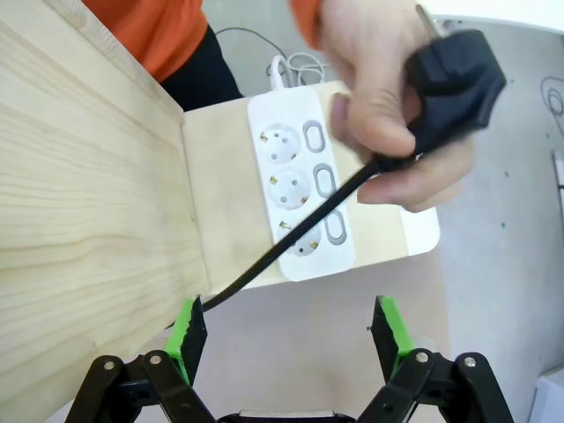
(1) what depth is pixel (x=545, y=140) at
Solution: about 1.29 m
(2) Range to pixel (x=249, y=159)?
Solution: about 0.33 m
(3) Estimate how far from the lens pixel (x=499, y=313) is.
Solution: about 1.24 m
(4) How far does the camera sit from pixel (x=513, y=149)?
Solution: about 1.30 m
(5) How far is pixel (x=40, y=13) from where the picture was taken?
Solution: about 0.10 m
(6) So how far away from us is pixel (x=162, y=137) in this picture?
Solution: about 0.27 m
